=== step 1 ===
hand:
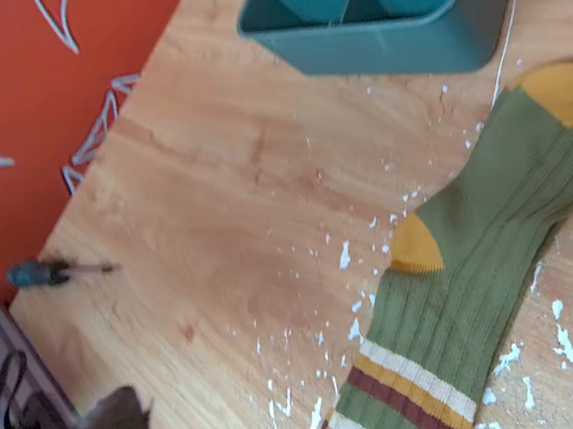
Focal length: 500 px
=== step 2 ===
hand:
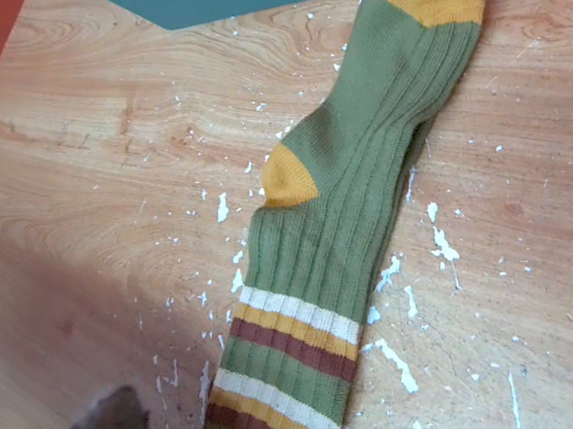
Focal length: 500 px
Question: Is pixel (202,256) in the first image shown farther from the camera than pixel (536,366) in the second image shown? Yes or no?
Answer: Yes.

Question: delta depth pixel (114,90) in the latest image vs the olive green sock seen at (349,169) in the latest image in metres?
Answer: 0.211

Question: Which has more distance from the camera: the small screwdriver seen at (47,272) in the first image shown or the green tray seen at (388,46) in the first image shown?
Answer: small screwdriver

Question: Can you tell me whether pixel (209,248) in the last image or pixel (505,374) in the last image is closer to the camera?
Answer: pixel (505,374) in the last image

